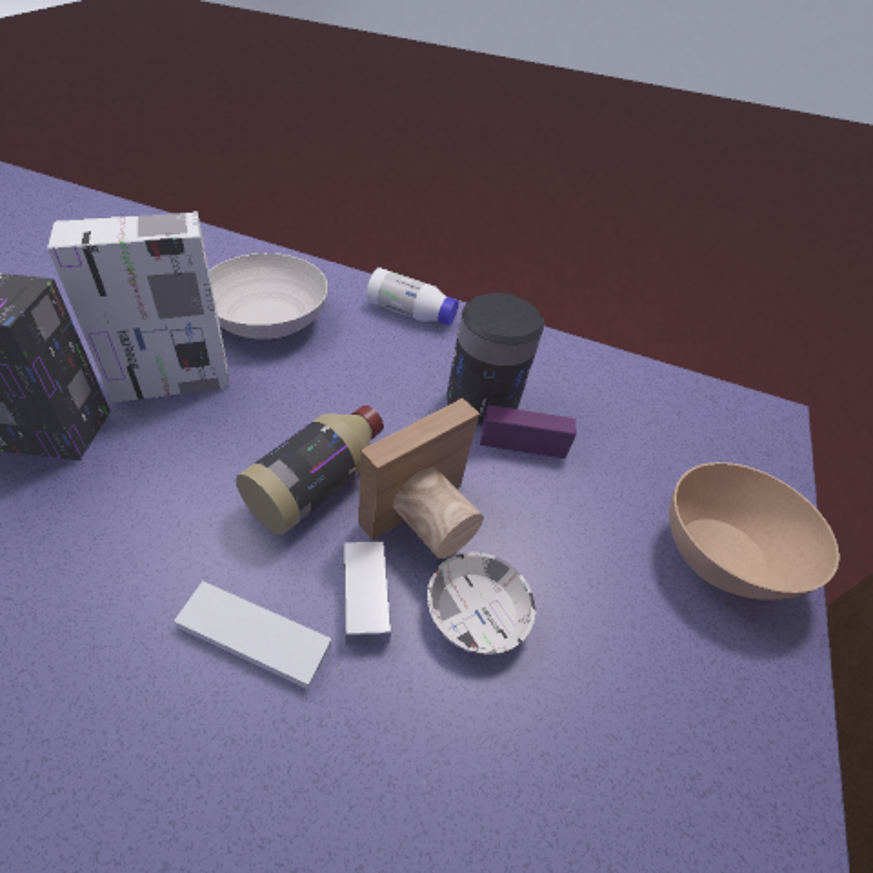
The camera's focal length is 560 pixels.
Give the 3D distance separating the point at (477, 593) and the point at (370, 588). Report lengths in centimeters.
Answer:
8.5 centimetres
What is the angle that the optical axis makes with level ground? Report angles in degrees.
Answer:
47°
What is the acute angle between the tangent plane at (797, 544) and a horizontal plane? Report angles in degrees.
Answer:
61°
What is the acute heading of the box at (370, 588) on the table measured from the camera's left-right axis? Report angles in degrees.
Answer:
82°
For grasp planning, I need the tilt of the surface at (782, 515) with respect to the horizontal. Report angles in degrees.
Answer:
65°
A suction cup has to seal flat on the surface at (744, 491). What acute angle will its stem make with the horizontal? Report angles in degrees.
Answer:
25°
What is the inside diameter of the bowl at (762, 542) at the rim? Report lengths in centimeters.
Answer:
11.6 centimetres
